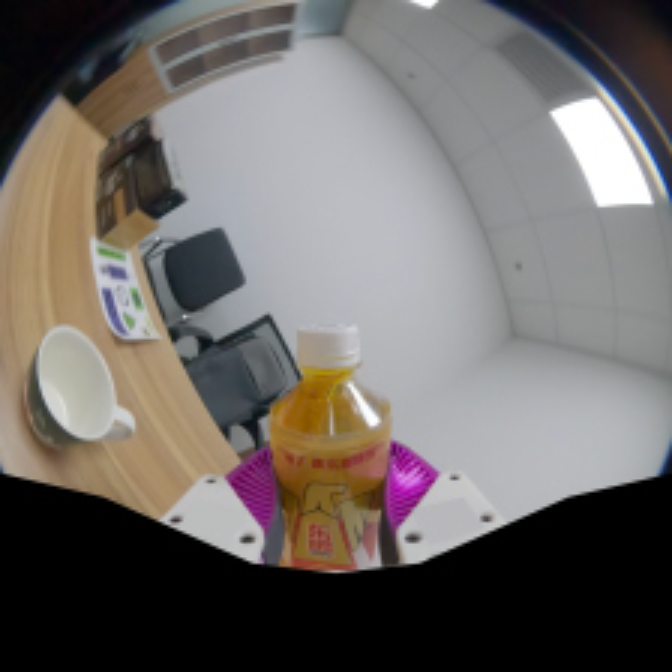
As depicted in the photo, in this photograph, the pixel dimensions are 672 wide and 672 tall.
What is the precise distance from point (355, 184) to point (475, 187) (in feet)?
3.104

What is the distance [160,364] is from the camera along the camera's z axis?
385 mm

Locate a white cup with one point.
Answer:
[73, 388]

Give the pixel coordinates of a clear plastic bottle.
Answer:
[328,451]

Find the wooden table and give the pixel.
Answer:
[67, 241]

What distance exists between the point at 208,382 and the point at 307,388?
3.441 ft

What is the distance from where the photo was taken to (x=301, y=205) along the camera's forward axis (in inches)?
56.92

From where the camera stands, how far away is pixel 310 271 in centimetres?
151.1

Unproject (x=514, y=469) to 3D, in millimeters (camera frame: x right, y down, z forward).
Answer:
(795, 607, 848)

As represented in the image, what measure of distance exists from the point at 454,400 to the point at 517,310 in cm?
94.3

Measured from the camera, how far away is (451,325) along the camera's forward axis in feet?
5.756

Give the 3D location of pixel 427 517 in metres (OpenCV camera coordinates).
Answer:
(0.029, 0.060, 0.066)

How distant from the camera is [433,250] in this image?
166.0 centimetres

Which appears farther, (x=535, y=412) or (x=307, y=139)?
(x=307, y=139)

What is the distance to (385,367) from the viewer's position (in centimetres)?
168.2

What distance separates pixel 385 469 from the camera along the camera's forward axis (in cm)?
10.0

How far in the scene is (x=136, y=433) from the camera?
9.42 inches

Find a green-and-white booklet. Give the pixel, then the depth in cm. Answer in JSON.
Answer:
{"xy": [121, 289], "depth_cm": 32.0}

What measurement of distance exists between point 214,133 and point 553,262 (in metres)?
2.438

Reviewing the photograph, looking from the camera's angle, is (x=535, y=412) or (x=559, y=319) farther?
(x=559, y=319)

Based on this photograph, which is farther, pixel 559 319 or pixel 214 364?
pixel 559 319
